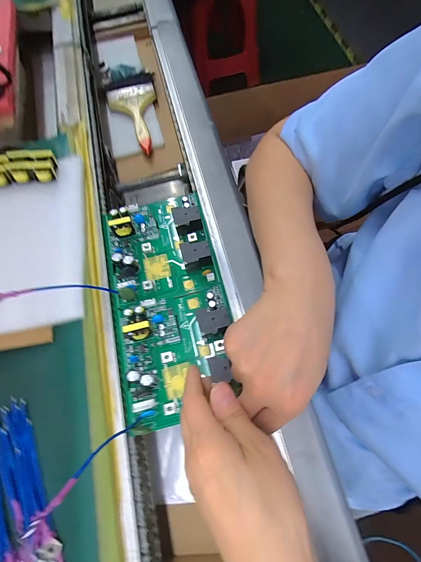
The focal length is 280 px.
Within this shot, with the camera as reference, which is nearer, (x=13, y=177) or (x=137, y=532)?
(x=137, y=532)

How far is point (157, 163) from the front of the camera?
58.2 cm

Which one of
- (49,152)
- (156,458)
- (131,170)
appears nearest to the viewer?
(156,458)

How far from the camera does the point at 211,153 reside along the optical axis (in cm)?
37.6

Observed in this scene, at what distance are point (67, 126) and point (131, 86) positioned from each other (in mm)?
250

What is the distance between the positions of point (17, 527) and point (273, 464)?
228mm

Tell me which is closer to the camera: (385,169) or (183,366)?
(385,169)

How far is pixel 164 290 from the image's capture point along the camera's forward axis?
317mm

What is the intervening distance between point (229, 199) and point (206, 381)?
0.720ft

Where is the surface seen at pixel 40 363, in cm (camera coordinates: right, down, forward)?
(-17.3, 8.5, 28.4)

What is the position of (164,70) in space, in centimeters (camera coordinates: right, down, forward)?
(-6.9, -31.3, 45.9)

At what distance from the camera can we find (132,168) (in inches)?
22.00

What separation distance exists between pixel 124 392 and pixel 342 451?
0.839 feet

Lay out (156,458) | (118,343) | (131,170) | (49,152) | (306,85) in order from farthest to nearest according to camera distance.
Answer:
1. (306,85)
2. (131,170)
3. (49,152)
4. (156,458)
5. (118,343)

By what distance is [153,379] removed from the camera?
0.25 metres

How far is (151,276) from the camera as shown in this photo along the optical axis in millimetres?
325

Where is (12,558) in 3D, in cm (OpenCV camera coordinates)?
(-15.9, 22.2, 21.0)

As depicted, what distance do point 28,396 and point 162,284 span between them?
0.564ft

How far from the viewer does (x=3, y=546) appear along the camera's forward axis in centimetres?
21.4

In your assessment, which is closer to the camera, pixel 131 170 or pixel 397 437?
pixel 397 437

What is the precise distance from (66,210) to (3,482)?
0.986 ft

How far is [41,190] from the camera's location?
1.211ft

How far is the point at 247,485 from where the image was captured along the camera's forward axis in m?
0.15
